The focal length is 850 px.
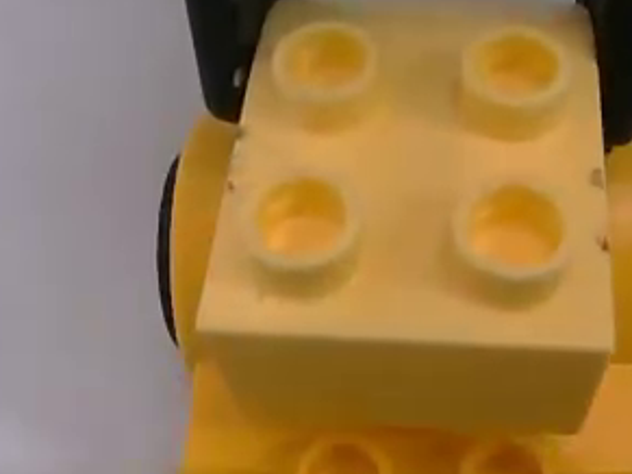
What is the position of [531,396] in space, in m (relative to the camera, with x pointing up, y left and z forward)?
(-0.014, -0.019, 0.071)

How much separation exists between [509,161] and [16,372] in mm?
77

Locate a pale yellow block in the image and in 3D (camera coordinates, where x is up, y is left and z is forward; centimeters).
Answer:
(415, 207), at (0.2, -0.8, 7.0)

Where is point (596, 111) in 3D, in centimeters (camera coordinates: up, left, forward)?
(1.1, -2.5, 7.2)

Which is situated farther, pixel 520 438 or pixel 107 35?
pixel 107 35

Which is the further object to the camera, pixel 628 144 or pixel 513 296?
pixel 628 144

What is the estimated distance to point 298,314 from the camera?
0.220ft

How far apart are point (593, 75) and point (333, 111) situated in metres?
0.024

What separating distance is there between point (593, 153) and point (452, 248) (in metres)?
0.016

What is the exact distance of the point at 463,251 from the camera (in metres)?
0.065

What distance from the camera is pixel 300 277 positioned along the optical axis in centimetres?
6.6

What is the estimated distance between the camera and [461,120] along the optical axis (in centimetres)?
7.4

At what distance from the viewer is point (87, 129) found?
138 millimetres

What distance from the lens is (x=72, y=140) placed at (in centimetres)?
13.7

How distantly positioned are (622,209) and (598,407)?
0.021m

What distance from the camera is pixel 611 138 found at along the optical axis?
8.3cm

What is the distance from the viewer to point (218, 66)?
8.4cm

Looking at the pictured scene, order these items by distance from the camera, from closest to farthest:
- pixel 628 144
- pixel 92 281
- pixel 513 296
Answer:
pixel 513 296 → pixel 628 144 → pixel 92 281
